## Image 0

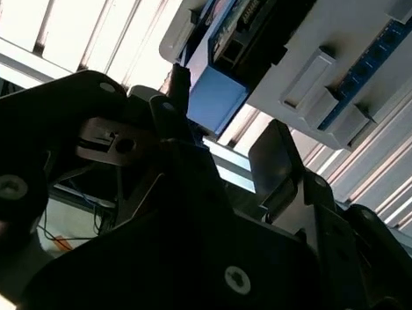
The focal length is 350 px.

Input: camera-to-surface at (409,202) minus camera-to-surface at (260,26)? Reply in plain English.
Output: From the camera, the surface at (409,202) is more distant than the surface at (260,26) by 26.3 cm.
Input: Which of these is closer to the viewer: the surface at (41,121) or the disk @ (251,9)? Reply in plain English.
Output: Of the surface at (41,121) and the disk @ (251,9), nearest the camera position is the surface at (41,121).
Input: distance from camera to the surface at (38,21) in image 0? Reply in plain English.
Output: From the lens, the surface at (38,21) in image 0 is about 27.8 cm away.
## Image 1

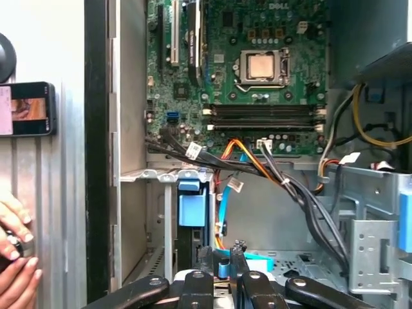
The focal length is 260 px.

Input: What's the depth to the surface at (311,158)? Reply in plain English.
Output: The distance from the camera to the surface at (311,158) is 35.6 cm.
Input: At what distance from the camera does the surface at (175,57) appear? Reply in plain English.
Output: The estimated depth of the surface at (175,57) from the camera is 33.7 cm.
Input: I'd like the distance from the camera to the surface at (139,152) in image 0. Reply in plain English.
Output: The estimated depth of the surface at (139,152) in image 0 from the camera is 10.7 cm.
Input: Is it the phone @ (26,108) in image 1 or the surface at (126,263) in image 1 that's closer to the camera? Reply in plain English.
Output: Looking at the phone @ (26,108) in image 1 and the surface at (126,263) in image 1, what sits nearer the lens is the surface at (126,263) in image 1.
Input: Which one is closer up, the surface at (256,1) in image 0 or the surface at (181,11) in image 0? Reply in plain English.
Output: From the camera's viewpoint, the closer of the surface at (256,1) in image 0 and the surface at (181,11) in image 0 is the surface at (256,1) in image 0.
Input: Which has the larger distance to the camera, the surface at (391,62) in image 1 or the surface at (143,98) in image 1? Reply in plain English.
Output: Given the surface at (391,62) in image 1 and the surface at (143,98) in image 1, the farther one from the lens is the surface at (143,98) in image 1.
